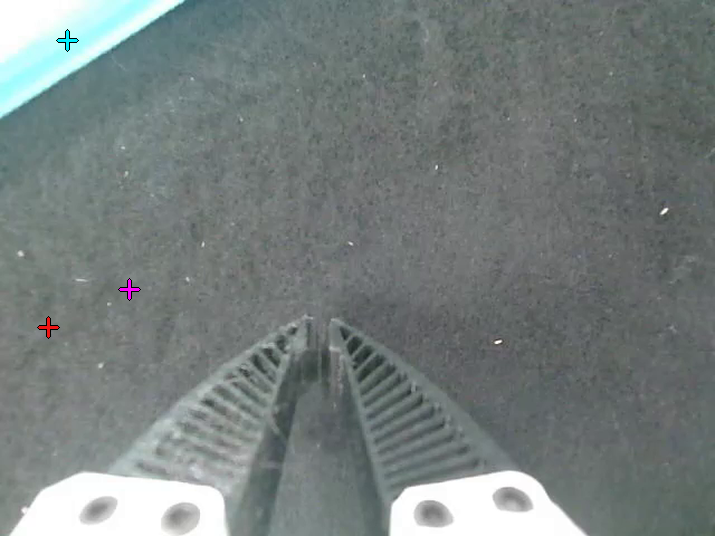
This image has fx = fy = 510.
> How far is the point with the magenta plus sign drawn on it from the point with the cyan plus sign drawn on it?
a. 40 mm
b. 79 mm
b
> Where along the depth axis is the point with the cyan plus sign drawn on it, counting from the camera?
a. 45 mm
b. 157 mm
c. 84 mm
b
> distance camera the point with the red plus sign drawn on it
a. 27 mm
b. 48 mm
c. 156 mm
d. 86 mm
c
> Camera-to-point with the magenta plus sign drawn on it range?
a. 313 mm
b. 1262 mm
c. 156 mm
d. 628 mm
c
